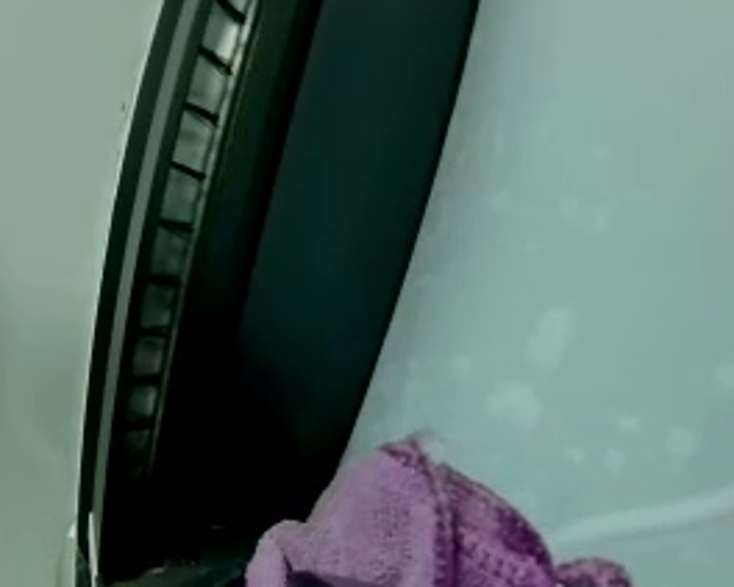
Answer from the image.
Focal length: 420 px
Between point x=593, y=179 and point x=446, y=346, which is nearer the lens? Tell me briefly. Point x=593, y=179.
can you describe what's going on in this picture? a bunched-up purple cloth sits at the bottom, against a pale blue-green surface with lighter spots and smudges on it. a dark curved band runs down the left side, with a ribbed strip along it, and there's a plain pale greenish area beyond that.
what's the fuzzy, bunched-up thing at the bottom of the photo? a purple cloth
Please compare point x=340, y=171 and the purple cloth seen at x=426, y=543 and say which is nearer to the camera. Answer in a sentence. It's the purple cloth seen at x=426, y=543.
